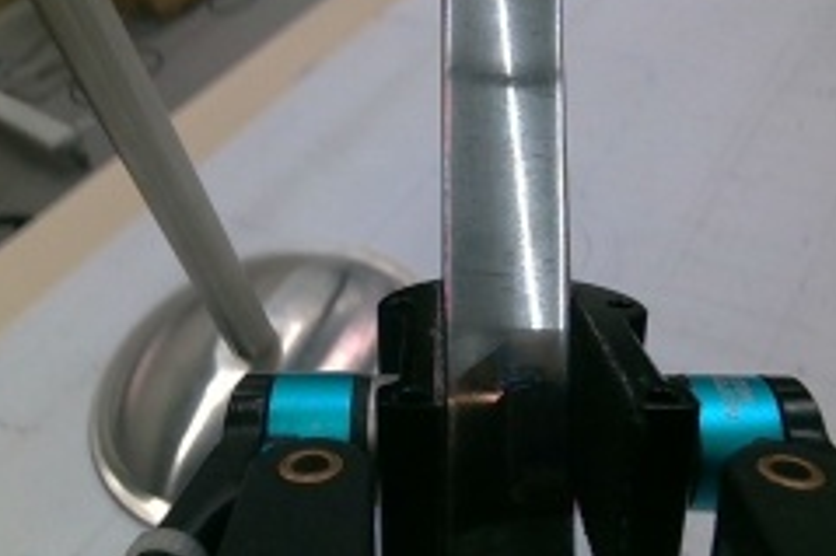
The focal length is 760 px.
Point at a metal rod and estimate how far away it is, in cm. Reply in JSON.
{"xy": [148, 159], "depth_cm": 22.9}
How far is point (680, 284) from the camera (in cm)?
31.2
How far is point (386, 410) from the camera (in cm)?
7.9
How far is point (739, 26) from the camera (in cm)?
43.8
